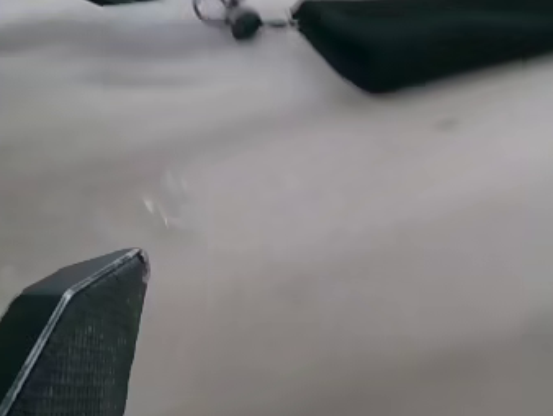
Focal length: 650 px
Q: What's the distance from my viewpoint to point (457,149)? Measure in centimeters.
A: 24.0 centimeters
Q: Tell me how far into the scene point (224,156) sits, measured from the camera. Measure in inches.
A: 10.0 inches
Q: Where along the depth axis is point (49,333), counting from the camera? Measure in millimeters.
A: 70 millimeters
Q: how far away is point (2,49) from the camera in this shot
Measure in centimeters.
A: 39.0 centimeters
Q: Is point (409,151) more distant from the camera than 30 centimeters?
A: nope
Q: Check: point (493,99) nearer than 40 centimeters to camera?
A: yep
